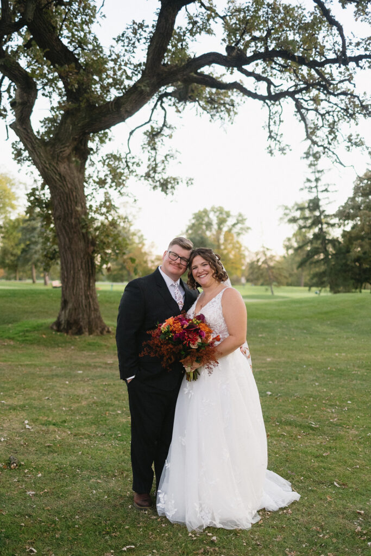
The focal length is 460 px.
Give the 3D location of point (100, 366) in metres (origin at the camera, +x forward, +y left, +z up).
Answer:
(12.24, 2.25, -2.33)

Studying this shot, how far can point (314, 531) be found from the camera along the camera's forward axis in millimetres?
4246

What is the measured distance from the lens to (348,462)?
5.98 meters

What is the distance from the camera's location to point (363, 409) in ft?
27.9

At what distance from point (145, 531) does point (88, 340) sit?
11.0 m

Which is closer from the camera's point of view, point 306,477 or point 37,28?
point 306,477

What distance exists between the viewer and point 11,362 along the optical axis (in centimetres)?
1219

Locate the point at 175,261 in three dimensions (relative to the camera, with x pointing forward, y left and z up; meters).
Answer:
(4.82, 0.11, 0.17)

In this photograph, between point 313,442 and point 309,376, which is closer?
point 313,442

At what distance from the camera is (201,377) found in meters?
4.65

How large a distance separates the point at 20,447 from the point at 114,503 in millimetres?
2034

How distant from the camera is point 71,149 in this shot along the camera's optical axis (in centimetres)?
1480

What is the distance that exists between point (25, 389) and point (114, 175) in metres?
8.37

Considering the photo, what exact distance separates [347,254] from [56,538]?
3754cm

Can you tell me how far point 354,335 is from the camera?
18.4m

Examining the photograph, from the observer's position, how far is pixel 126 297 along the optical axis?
4766mm

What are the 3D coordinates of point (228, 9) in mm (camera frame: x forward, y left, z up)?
(12930, -1213, 7495)

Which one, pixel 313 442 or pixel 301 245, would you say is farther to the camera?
pixel 301 245

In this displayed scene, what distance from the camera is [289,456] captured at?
6.18 m

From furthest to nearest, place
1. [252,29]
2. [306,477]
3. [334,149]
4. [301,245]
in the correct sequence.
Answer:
[301,245] → [334,149] → [252,29] → [306,477]

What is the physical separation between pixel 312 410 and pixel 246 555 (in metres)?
4.91

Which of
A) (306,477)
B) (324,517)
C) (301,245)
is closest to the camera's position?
(324,517)

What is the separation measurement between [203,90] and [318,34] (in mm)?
4921
